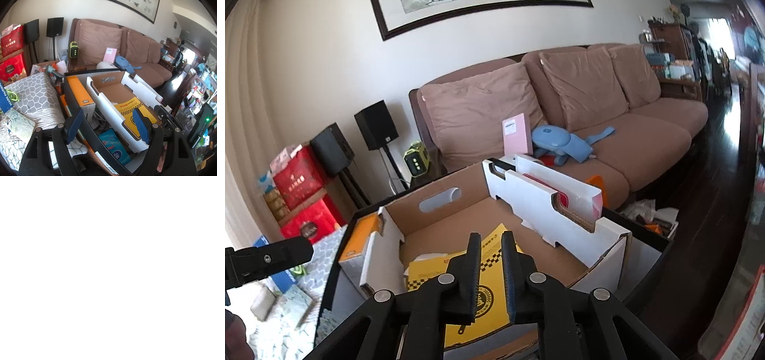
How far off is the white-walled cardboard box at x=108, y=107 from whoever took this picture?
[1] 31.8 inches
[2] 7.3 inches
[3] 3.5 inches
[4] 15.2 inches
[2] 7.3 inches
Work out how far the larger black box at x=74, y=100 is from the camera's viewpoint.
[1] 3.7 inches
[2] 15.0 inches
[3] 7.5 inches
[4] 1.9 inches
[3] 7.5 inches
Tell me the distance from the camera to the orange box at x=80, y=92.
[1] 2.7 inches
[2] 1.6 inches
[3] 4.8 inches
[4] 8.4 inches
[4] 8.4 inches
